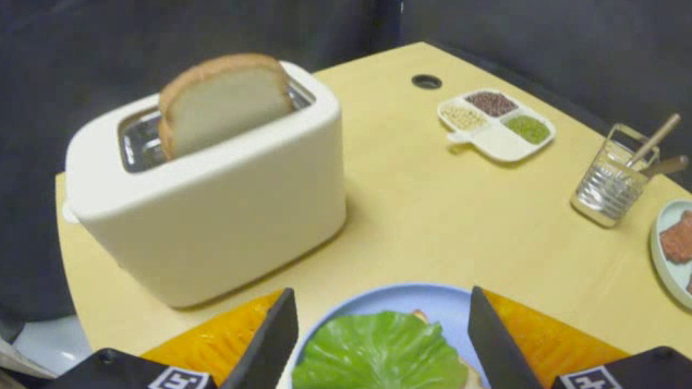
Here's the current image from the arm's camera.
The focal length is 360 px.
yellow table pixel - x=441, y=221
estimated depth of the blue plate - 29.3 centimetres
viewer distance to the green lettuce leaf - 24.0 centimetres
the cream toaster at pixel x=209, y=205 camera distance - 22.8 centimetres
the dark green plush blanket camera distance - Not found
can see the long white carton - No
